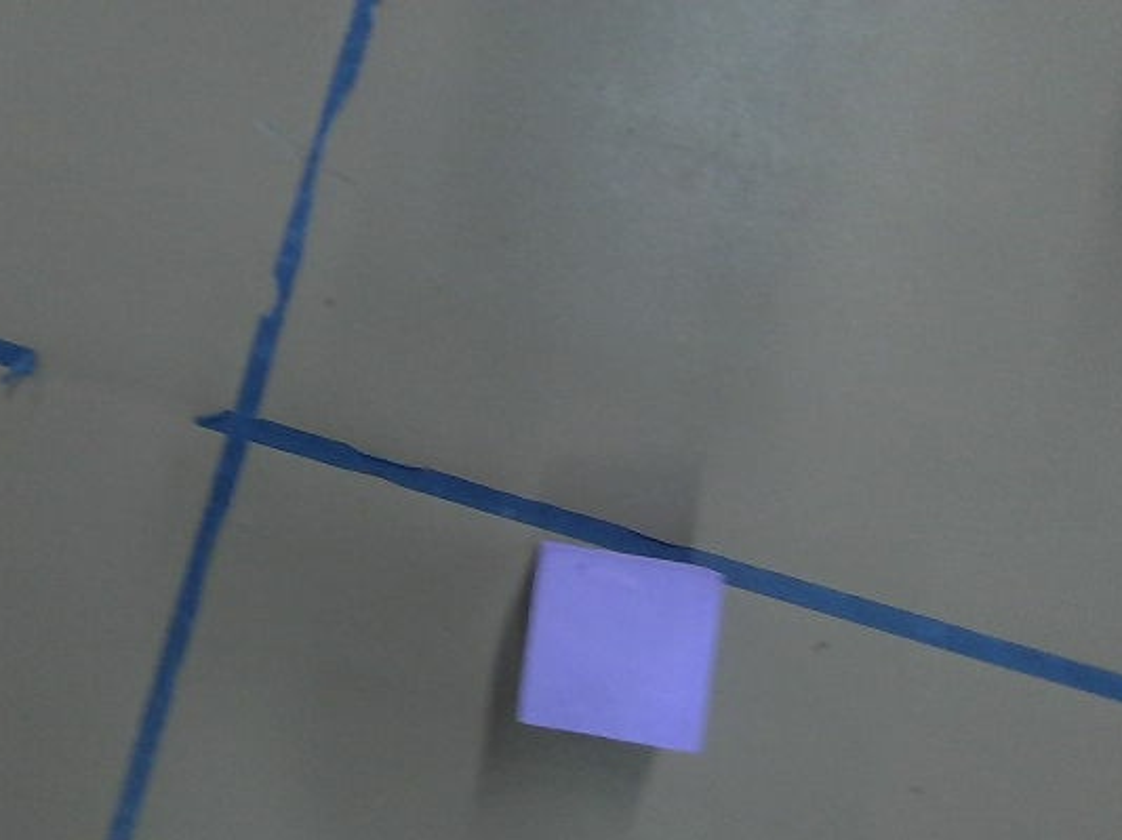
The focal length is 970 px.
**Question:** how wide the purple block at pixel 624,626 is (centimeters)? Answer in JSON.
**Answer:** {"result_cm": 6.1}

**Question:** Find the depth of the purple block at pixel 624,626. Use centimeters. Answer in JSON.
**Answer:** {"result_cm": 32.4}

